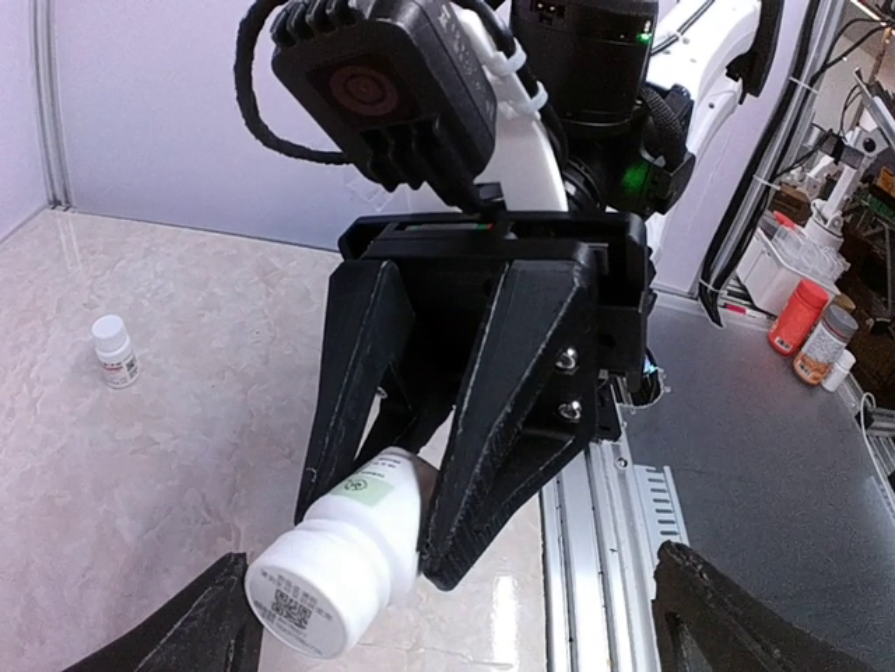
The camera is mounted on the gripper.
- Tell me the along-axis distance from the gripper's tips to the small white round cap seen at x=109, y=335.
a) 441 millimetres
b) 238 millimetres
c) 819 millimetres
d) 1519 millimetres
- b
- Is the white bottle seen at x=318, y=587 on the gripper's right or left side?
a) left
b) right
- a
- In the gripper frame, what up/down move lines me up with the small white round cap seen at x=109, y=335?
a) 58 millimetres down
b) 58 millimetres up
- a
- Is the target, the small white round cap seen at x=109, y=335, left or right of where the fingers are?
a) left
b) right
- a
